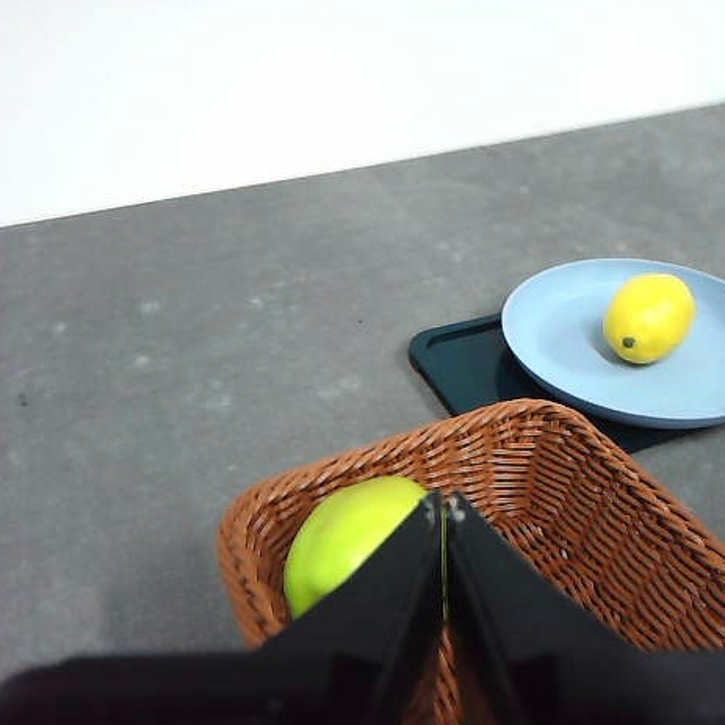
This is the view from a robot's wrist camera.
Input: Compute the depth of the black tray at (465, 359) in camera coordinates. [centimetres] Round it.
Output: 52 cm.
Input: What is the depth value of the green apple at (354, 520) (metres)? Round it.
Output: 0.29 m.
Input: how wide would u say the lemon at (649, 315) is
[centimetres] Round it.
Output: 7 cm.
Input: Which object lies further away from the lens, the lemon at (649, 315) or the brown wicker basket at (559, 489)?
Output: The lemon.
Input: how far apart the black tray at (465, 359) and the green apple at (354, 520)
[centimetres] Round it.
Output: 24 cm.
